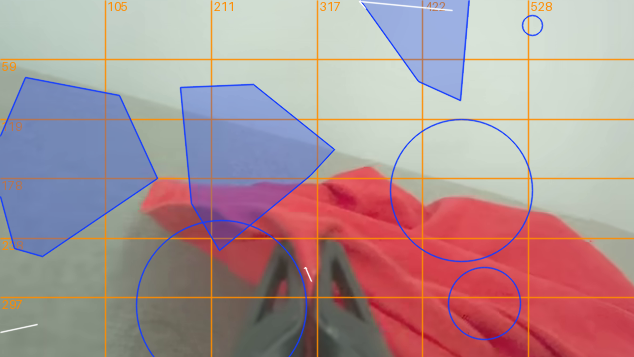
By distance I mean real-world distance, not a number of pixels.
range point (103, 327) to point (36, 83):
0.241 metres
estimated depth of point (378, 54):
0.616 metres
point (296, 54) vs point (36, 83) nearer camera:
Point (36, 83)
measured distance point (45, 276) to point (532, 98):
0.672 metres
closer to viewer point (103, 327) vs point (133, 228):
Point (103, 327)
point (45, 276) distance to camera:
0.198 metres
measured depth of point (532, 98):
0.688 metres
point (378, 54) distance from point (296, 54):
0.108 metres
